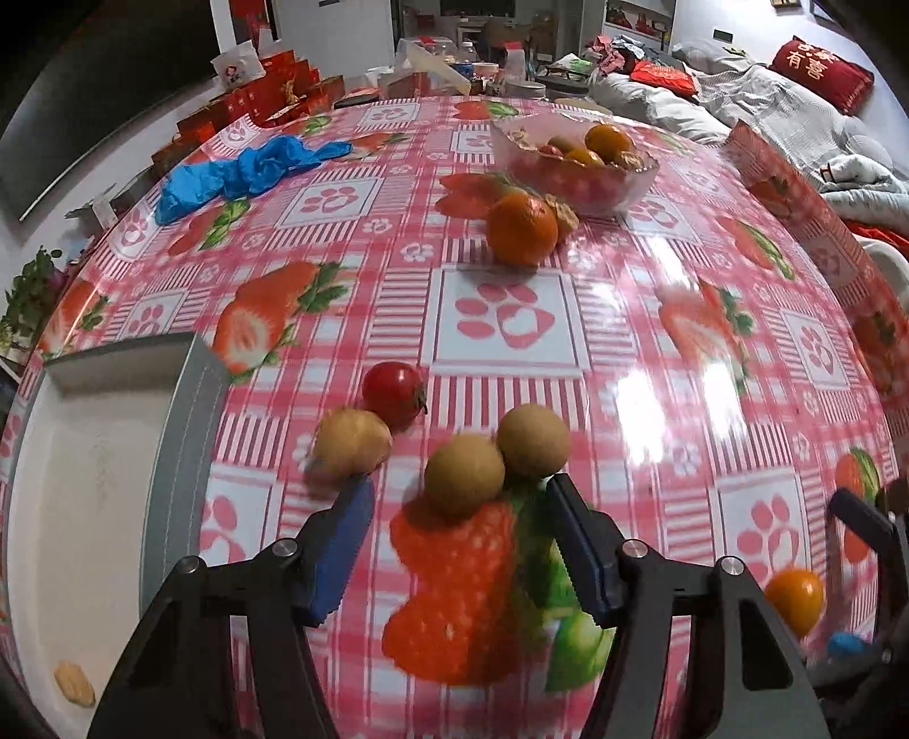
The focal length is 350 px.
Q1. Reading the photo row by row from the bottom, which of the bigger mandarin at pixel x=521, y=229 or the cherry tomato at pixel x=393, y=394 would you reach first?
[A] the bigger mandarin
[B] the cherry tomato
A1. [B] the cherry tomato

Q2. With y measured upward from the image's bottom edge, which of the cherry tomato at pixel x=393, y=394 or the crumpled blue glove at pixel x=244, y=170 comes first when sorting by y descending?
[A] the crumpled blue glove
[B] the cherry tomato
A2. [A] the crumpled blue glove

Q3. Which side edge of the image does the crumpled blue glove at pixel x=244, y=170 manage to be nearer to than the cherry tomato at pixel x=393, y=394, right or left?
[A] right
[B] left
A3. [B] left

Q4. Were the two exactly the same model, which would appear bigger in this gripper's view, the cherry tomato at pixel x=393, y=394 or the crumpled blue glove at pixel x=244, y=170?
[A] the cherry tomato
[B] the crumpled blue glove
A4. [A] the cherry tomato

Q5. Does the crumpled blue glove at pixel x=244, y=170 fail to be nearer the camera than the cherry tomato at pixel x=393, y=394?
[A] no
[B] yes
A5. [B] yes

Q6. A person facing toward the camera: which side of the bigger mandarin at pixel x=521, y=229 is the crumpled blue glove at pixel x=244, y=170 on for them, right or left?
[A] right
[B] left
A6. [A] right

